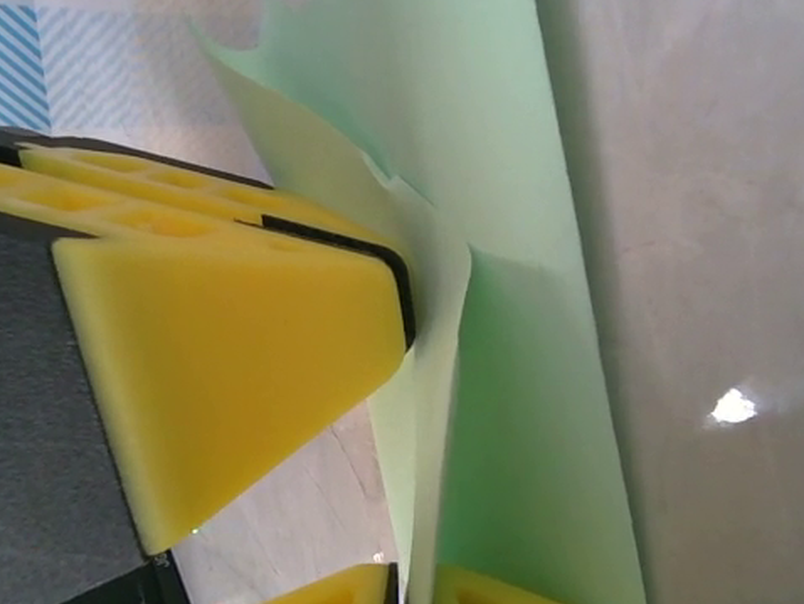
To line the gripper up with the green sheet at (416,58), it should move 0 in to the right and 3 in up.
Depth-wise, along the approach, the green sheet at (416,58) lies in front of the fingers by 1 in.
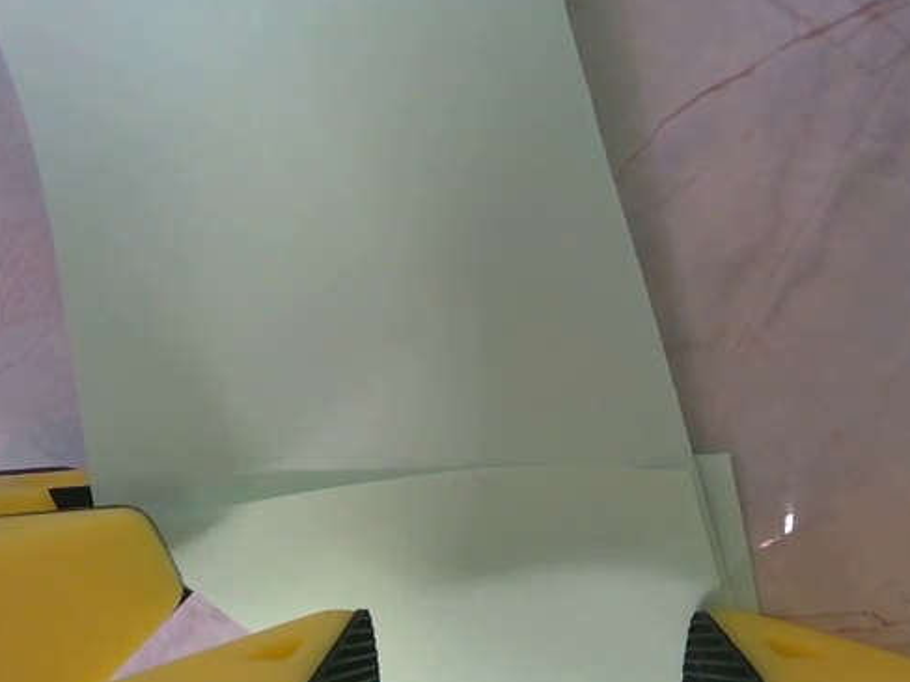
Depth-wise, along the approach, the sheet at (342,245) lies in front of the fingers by 1 in.
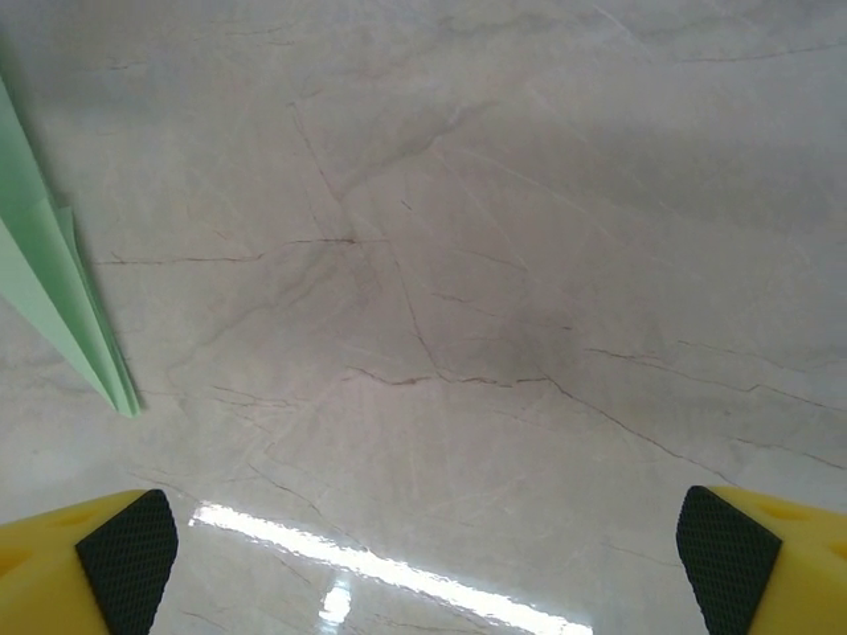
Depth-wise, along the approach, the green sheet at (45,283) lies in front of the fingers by 5 in.
